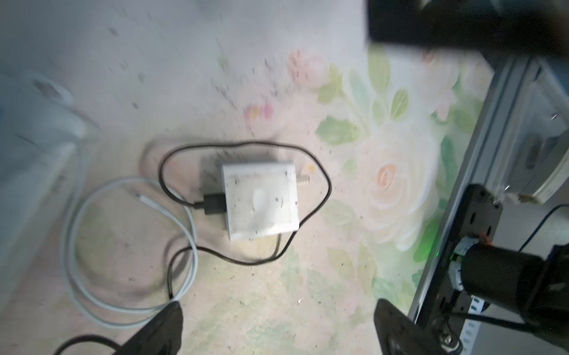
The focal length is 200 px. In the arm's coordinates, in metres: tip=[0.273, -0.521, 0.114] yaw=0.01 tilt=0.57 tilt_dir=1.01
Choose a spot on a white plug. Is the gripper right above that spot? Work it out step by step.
White plug: pixel (260, 200)
Going straight down, the gripper lands at: (246, 251)
Gap right in the image: about 0.004 m
Gap up in the image: about 0.044 m
Image right, in the arm's axes = (cos(yaw), sin(yaw)) = (cos(0.01), sin(0.01)) = (1.000, 0.010)
Image up, in the arm's axes = (-sin(yaw), cos(yaw)) = (-0.010, 1.000)
Move = gap right * image right + gap up * image up = 0.004 * (1.000, 0.010) + 0.044 * (-0.010, 1.000) = (0.004, 0.044) m
Goal = tip + move = (0.273, -0.521) + (0.004, 0.044) = (0.277, -0.477) m
Length of the move = sqrt(0.004^2 + 0.044^2) = 0.044 m
Lined up (within 0.02 m)? 0.044 >= 0.02, so no
